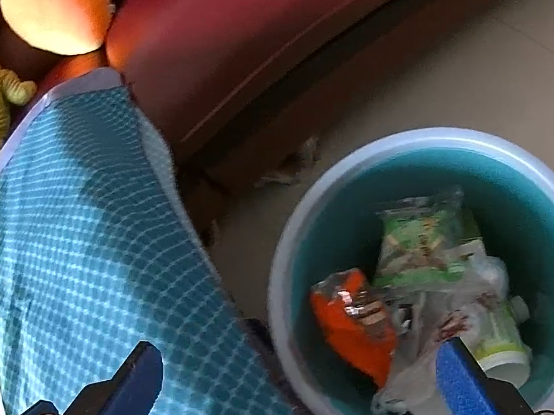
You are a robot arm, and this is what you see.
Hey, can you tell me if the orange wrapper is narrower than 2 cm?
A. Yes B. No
B.
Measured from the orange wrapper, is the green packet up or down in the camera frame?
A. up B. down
A.
